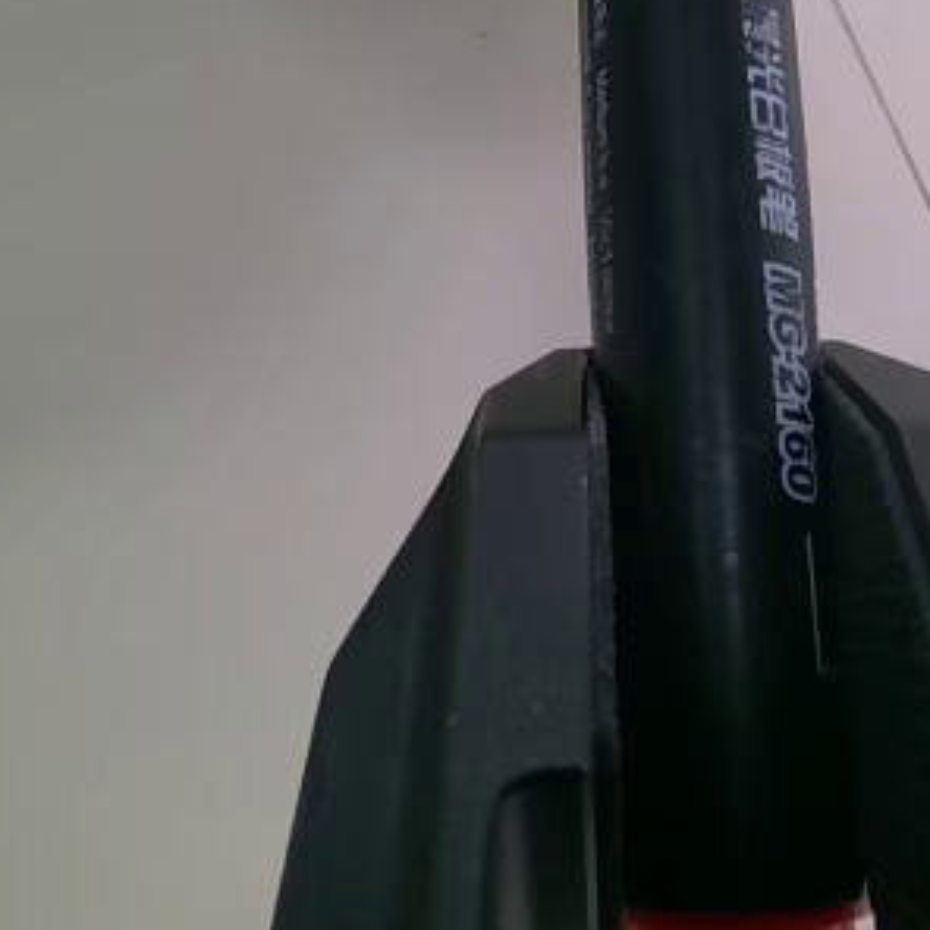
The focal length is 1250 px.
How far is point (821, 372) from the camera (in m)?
0.089
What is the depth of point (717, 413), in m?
0.085
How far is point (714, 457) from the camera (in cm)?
8.4
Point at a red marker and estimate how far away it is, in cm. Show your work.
Location: (705, 309)
Edges: (591, 287), (810, 276)
Span in pixels = sqrt((810 - 591)^2 + (287 - 276)^2) = 219 px
Physical span ≈ 1.6 cm
Distance from the camera = focal length * physical span / span in pixels = 1250 * 1.6 / 219 = 9.1 cm
